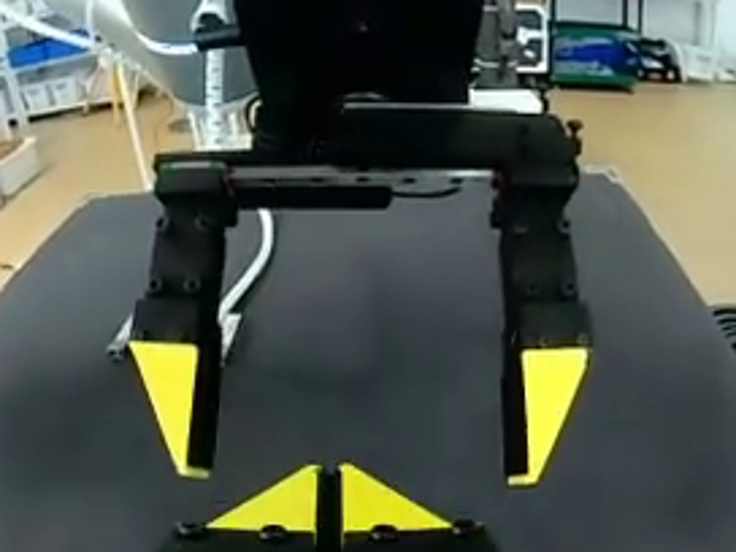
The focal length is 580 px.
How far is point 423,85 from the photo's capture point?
0.173 meters

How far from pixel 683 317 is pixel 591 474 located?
7.14 inches

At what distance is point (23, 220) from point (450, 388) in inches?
111.24

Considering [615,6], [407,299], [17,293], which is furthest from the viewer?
[615,6]

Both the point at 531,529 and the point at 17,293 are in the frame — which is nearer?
the point at 531,529

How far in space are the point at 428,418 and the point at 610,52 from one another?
386.0 centimetres

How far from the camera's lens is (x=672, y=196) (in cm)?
217.6

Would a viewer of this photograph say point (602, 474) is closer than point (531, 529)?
No

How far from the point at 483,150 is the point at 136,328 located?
11.8cm

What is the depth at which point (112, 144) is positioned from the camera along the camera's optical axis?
332.4 cm

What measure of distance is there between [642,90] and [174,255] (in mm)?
4019

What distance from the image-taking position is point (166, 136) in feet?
10.385

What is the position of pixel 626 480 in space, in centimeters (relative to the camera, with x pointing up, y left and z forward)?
(-12.0, -15.2, 29.6)

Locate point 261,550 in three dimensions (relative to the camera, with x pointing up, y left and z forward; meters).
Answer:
(-0.041, 0.016, 0.077)

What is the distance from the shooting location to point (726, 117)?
9.770 ft

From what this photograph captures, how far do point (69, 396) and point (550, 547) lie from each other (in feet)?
1.154

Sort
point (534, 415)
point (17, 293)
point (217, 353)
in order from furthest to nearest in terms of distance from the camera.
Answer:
point (17, 293)
point (217, 353)
point (534, 415)

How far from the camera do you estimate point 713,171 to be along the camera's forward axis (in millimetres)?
2346

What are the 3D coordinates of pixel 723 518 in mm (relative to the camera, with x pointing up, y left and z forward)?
(-139, -204, 259)

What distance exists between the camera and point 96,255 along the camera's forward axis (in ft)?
1.868

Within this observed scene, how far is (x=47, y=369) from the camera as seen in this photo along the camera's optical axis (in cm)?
41.7

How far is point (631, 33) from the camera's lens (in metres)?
3.500

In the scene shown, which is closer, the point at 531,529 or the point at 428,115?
the point at 428,115
